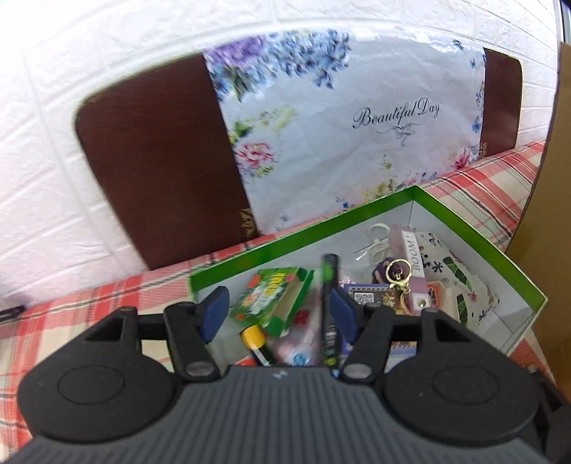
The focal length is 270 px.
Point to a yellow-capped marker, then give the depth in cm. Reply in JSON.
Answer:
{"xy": [254, 338], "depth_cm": 18.2}

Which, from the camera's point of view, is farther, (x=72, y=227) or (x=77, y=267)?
(x=77, y=267)

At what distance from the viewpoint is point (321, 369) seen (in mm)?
61

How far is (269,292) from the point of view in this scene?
0.216 meters

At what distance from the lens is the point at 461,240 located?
23.7cm

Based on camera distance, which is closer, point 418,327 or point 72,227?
point 418,327

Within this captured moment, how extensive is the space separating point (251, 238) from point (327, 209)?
0.383 ft

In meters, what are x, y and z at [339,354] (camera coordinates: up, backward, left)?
(-0.087, -0.170, -0.043)

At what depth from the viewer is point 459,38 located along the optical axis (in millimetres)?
278

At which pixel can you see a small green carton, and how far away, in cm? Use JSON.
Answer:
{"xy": [271, 300], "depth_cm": 20.7}

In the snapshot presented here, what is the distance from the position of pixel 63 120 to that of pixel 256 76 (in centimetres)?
22.7

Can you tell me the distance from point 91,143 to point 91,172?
3.8cm

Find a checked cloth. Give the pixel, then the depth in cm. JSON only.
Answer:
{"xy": [492, 189], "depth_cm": 34.8}

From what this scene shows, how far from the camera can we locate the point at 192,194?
0.304 meters

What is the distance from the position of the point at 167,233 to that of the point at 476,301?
1.173 feet

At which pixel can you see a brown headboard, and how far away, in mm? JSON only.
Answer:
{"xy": [153, 161], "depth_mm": 266}

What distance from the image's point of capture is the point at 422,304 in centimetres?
17.7

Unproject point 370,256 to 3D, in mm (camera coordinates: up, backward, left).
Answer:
(-24, -235, -84)

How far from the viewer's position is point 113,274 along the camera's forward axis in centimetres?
35.1

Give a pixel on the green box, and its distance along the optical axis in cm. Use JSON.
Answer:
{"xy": [475, 232], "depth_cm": 21.7}

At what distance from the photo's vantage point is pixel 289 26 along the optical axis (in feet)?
0.774

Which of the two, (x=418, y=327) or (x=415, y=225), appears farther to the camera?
(x=415, y=225)

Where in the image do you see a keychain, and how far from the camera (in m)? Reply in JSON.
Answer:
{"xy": [400, 281], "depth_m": 0.192}
